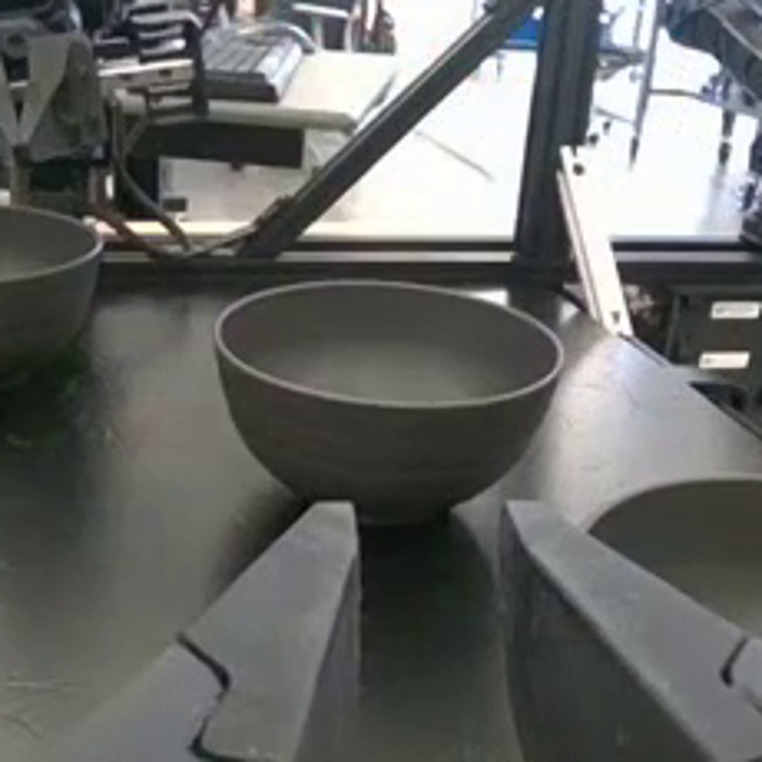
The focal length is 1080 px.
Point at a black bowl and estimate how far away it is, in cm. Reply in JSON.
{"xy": [402, 412], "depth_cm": 38.9}
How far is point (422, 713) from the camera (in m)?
0.356
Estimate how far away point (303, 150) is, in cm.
114.6
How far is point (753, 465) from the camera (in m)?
0.550
